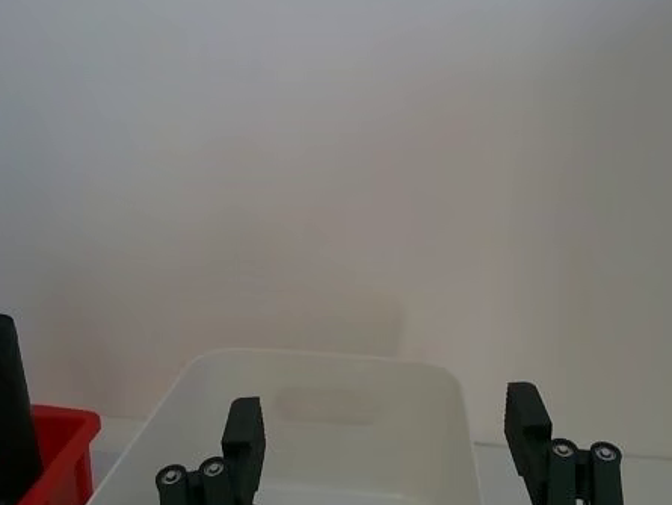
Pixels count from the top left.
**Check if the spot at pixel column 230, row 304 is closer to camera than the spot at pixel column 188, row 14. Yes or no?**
No.

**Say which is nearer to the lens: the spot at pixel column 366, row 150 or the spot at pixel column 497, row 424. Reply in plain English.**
Comparing the spot at pixel column 366, row 150 with the spot at pixel column 497, row 424, the nearer to the camera is the spot at pixel column 366, row 150.

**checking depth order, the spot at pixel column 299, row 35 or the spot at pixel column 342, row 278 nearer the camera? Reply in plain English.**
The nearer to the camera, of the spot at pixel column 299, row 35 and the spot at pixel column 342, row 278, is the spot at pixel column 299, row 35.

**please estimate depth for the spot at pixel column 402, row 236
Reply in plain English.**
From where the picture was taken, the spot at pixel column 402, row 236 is about 0.467 m away.

